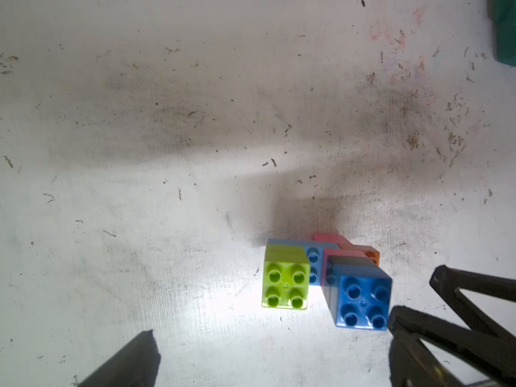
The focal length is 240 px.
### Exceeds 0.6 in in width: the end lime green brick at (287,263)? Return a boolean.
true

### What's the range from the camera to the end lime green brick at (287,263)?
It's about 17.7 cm away.

